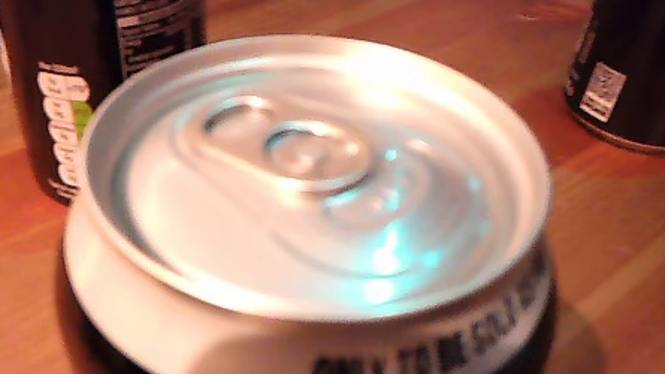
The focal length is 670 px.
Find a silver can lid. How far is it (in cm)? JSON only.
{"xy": [298, 177], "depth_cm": 7.0}
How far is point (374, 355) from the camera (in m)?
0.061
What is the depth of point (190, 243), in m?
0.065
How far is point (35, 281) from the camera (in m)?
0.218
